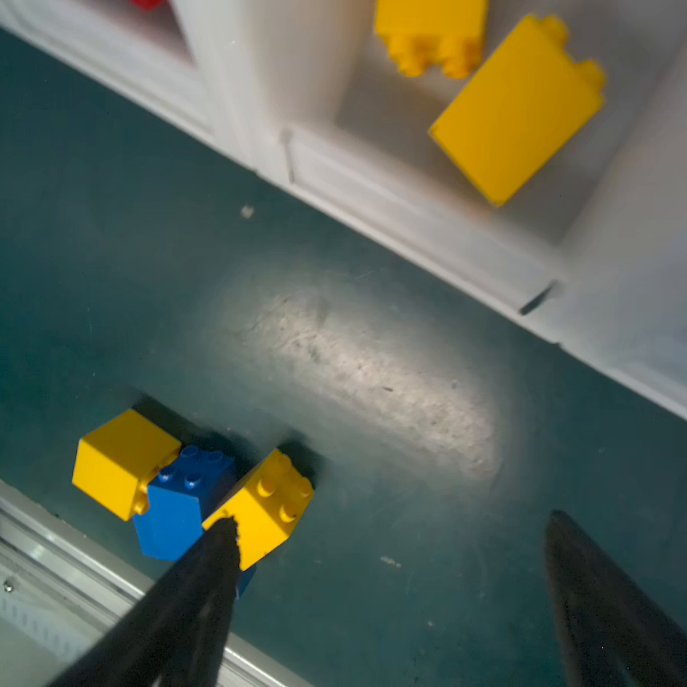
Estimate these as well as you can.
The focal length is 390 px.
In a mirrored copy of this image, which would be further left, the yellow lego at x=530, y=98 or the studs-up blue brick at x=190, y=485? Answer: the yellow lego
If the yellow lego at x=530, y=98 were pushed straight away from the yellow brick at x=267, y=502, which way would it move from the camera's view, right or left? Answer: right
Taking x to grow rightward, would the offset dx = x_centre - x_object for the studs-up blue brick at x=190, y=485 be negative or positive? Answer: positive
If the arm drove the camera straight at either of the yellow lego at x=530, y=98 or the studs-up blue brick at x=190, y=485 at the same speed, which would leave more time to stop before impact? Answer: the studs-up blue brick
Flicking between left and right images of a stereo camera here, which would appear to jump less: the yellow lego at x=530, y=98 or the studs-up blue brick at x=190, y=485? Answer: the studs-up blue brick
